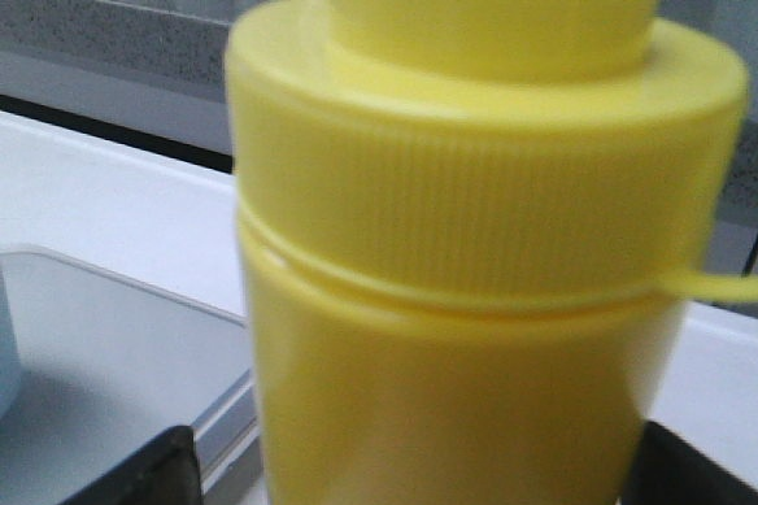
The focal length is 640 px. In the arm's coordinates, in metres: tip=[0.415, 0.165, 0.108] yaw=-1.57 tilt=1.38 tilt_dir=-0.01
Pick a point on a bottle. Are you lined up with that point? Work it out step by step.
Bottle: pixel (480, 181)
Spot straight below the gripper: below the image
Error right in the image ≈ 0.002 m
Error up in the image ≈ -0.023 m (as if seen from straight overhead; perspective puts the point's pixel above the landing spot)
Image right, in the arm's axes = (cos(yaw), sin(yaw)) = (cos(-1.57), sin(-1.57)) = (0.001, -1.000)
Image up, in the arm's axes = (-sin(yaw), cos(yaw)) = (1.000, 0.001)
Move = error right × image right + error up × image up = 0.002 × (0.001, -1.000) + (-0.023) × (1.000, 0.001) = (-0.023, -0.002) m
New position = tip + move = (0.415, 0.165) + (-0.023, -0.002) = (0.392, 0.163) m
Length of the move = √((-0.023)² + (-0.002)²) = 0.023 m
Lined up (within 0.02 m)? 0.023 ≥ 0.02, so no
